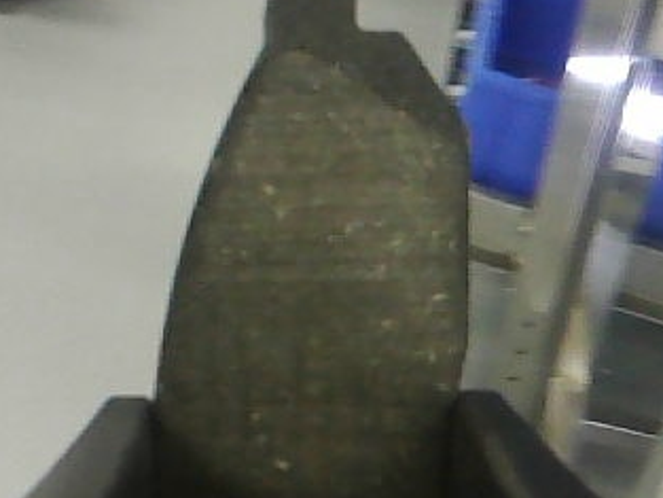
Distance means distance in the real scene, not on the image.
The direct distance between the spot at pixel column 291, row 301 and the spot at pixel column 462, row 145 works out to 27 mm.
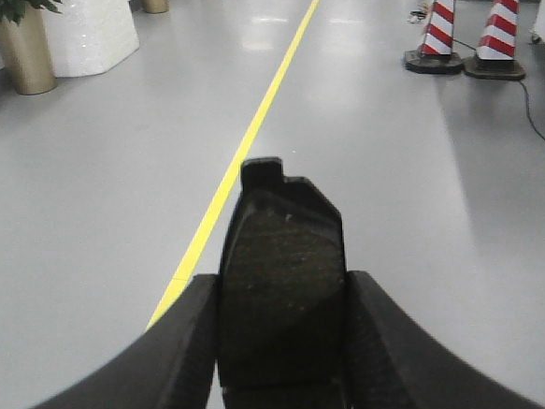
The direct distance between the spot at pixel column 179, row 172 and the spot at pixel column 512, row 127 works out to 1723 mm.
